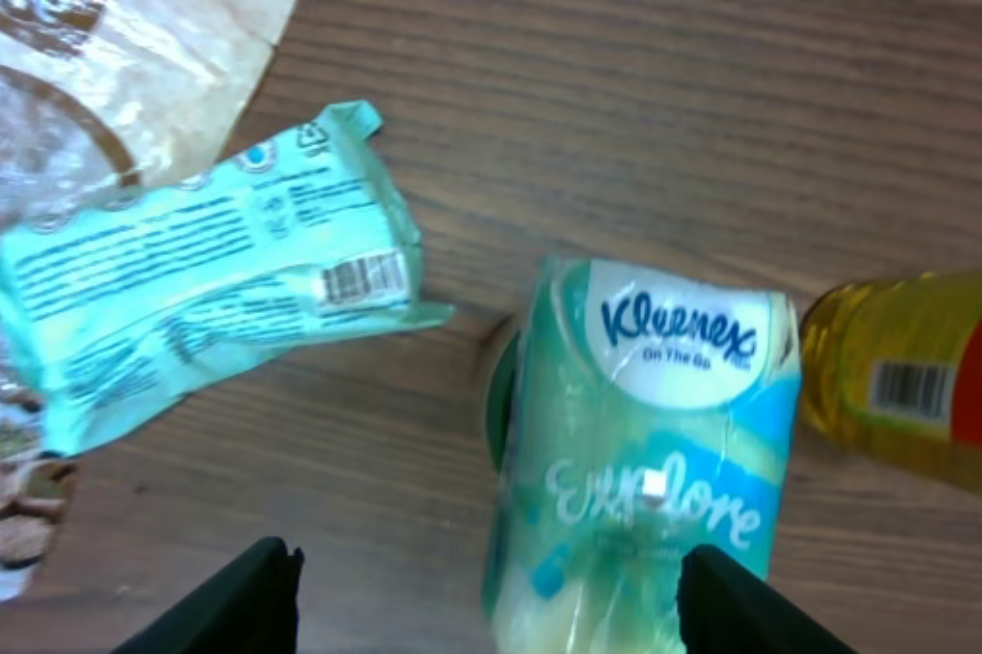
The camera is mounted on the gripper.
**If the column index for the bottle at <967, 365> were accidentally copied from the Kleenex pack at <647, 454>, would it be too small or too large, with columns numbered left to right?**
Too small.

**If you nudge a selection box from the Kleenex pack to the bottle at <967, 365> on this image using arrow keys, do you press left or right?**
Right.

